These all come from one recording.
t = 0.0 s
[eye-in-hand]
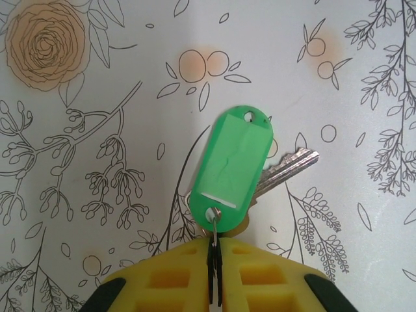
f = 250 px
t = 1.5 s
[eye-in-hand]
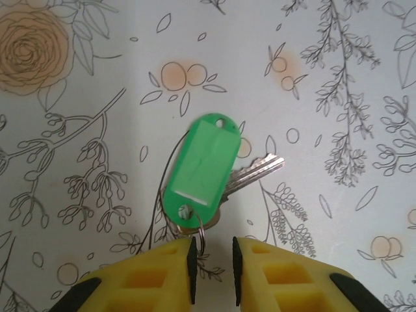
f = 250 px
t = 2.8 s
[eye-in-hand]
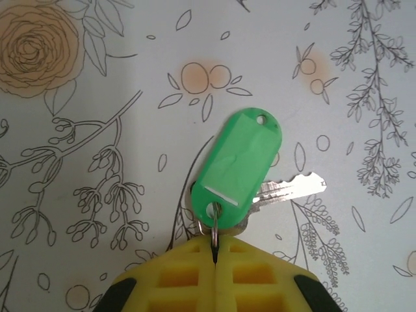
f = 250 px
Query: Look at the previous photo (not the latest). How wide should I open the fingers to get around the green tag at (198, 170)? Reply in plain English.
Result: Looks like 0.022 metres.
